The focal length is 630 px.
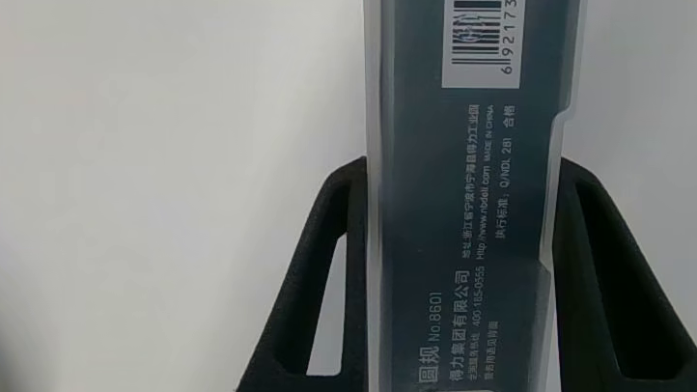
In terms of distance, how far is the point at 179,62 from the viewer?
188mm

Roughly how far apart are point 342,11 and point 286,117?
34mm

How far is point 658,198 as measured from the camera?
0.165 meters

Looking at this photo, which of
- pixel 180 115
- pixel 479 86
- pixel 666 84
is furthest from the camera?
pixel 180 115

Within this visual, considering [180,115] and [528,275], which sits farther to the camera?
[180,115]

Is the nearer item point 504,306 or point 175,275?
point 504,306

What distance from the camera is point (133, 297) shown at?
0.218 m

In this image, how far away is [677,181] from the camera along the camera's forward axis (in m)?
0.163

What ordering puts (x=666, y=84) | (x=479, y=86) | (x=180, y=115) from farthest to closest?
1. (x=180, y=115)
2. (x=666, y=84)
3. (x=479, y=86)

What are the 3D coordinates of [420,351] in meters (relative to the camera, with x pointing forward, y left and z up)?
(0.127, -0.015, -0.032)

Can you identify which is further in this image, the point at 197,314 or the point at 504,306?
the point at 197,314

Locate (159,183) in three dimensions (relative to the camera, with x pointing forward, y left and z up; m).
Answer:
(0.202, 0.058, 0.004)

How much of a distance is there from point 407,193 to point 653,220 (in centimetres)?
8.9

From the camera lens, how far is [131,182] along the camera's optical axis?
0.204 metres

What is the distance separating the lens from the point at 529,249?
118 mm

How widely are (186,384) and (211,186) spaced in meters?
0.075

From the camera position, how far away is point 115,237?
212mm

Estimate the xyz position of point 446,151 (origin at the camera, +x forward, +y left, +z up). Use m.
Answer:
(0.113, -0.018, 0.008)

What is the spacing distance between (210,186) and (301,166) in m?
0.031

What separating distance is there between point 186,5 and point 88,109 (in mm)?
47

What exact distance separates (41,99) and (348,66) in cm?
9.9

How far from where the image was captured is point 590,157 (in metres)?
0.166

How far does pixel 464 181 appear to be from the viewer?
11.5cm
